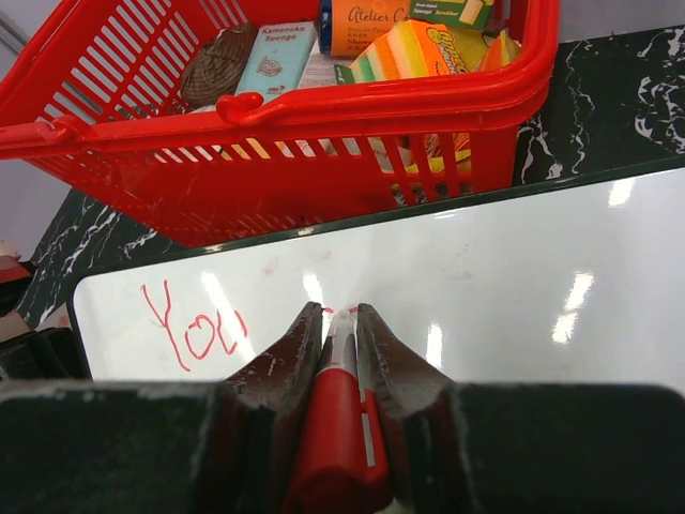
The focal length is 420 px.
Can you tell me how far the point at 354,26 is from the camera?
389mm

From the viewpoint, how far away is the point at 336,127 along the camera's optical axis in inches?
8.26

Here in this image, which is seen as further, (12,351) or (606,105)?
(606,105)

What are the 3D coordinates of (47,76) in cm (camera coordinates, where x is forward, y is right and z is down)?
(38.5, -27.8, -17.2)

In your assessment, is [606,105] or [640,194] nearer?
[640,194]

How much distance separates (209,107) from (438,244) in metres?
0.366

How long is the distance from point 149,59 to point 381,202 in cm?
36.9

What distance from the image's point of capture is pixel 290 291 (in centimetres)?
23.1

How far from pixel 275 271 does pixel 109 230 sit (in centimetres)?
49.8

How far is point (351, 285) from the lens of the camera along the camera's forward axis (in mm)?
220

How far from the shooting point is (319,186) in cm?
29.3

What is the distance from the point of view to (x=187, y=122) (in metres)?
0.241

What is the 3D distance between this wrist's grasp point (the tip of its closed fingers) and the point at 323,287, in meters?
0.077

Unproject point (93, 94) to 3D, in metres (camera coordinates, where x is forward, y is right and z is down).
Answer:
(0.421, -0.257, -0.169)

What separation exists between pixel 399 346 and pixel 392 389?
0.094 feet

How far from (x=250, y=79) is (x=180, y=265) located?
0.917 feet

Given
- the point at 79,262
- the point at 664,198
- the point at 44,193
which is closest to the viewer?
the point at 664,198

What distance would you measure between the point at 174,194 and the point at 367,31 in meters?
0.233

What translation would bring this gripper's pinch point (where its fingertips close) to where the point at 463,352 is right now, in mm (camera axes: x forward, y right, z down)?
(56, 59, 25)

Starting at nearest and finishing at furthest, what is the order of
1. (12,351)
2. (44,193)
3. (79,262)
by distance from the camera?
(12,351)
(79,262)
(44,193)

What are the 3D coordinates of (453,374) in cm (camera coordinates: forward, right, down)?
(20.8, 5.3, 5.6)

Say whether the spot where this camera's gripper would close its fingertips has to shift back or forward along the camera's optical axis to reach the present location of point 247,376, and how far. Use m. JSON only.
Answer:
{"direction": "back", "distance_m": 0.065}

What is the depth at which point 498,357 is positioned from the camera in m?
0.200

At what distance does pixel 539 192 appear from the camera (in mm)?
185

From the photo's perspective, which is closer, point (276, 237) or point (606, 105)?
point (276, 237)

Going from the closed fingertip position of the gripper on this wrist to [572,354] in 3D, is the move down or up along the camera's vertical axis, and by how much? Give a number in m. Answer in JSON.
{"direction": "down", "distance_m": 0.023}

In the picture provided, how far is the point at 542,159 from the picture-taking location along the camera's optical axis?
41.6 cm
